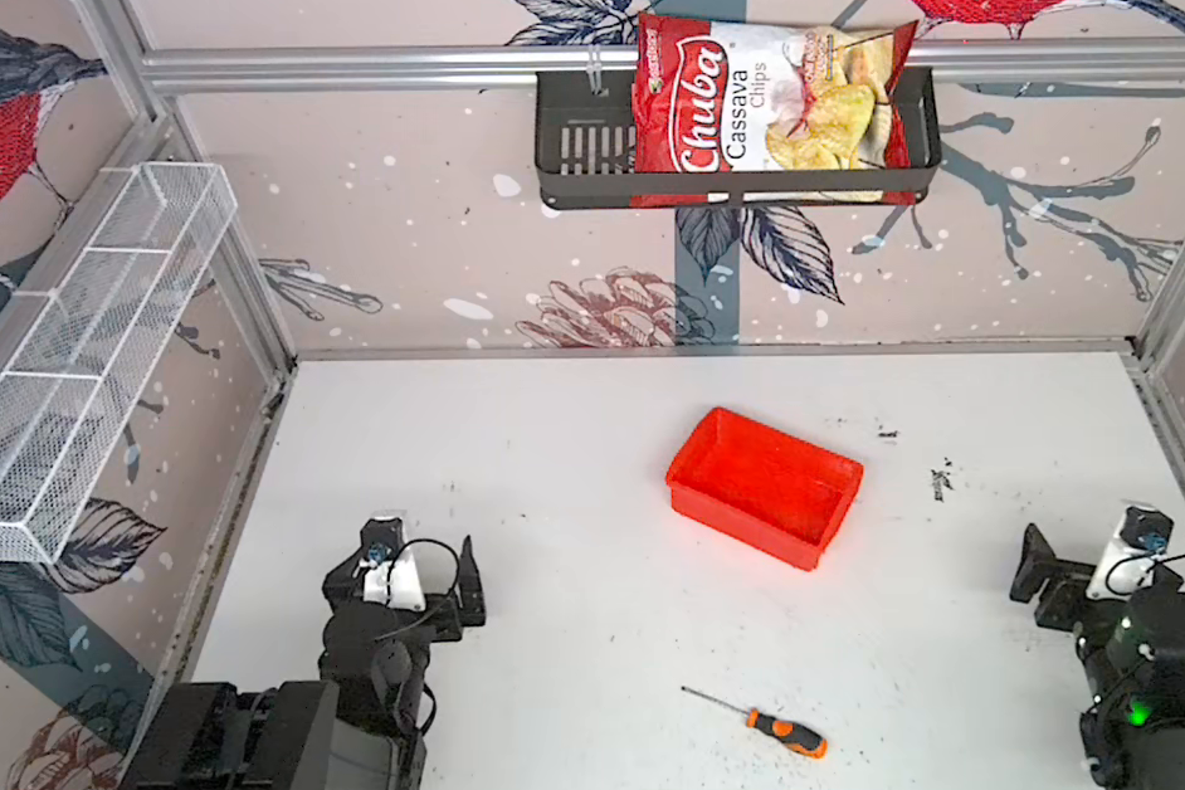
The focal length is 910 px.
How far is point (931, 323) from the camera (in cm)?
126.2
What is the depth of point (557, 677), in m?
0.94
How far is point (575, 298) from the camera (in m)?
1.22
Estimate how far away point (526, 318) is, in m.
1.24
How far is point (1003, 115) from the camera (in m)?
1.02
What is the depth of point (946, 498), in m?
1.08
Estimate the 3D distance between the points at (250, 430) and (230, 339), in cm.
12.3
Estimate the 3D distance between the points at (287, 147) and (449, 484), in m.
0.43
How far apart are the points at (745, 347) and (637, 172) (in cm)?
39.9
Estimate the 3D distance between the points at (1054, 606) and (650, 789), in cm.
41.2
